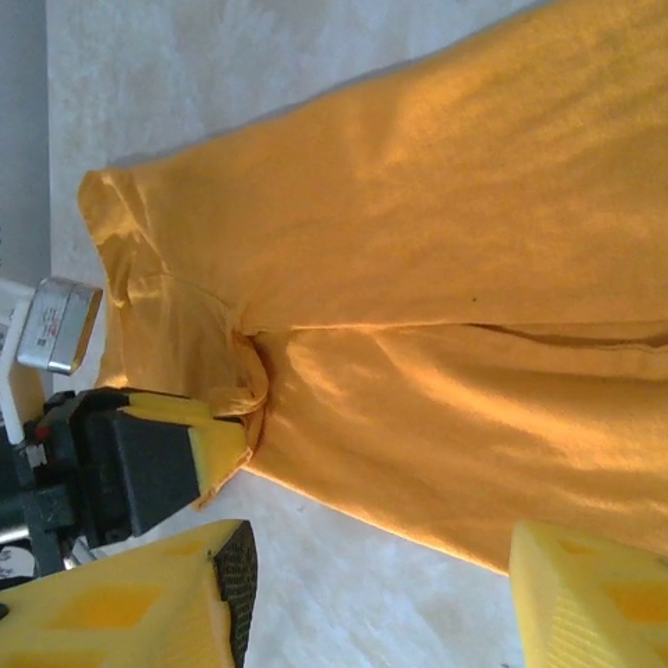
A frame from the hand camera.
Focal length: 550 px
Q1. How far left or right should I steer the arm to line up with the white bracket seen at (17, 377)?
A1. left: 166 millimetres

Q2. How far is it, along the gripper's heading, from the fingertips to the white bracket seen at (17, 377)?
A2. approximately 148 millimetres

